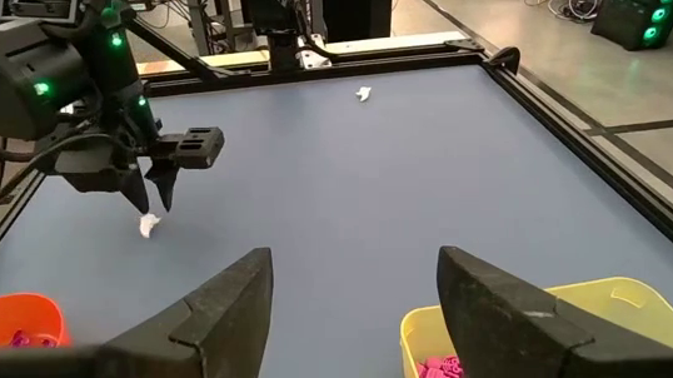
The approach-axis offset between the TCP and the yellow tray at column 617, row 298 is 16.3 centimetres.
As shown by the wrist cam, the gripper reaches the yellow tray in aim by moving down.
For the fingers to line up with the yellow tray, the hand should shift 21.5 centimetres right.
